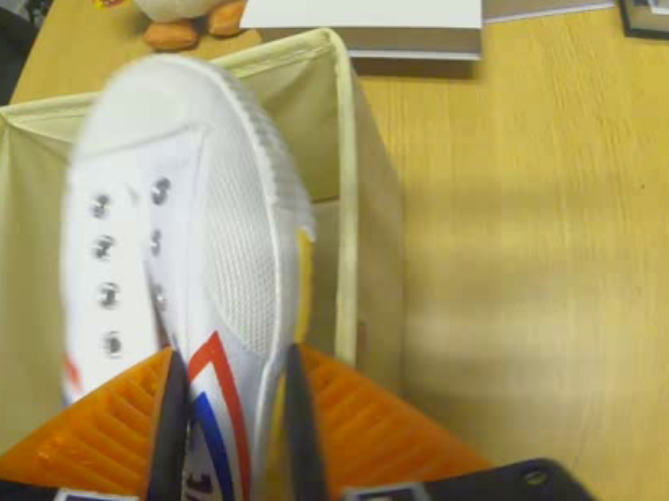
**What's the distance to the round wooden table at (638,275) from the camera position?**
30 cm

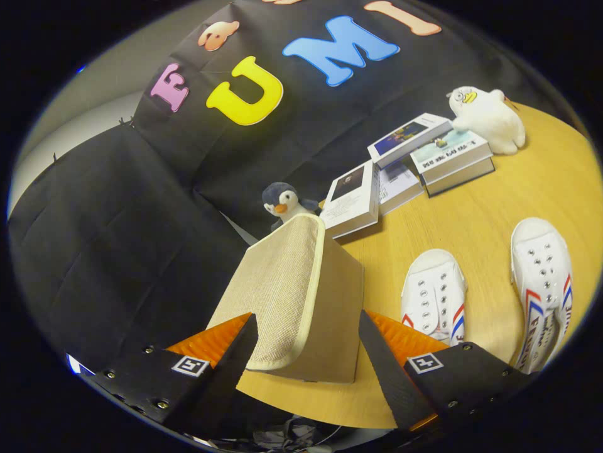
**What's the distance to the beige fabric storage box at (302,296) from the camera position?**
22 cm

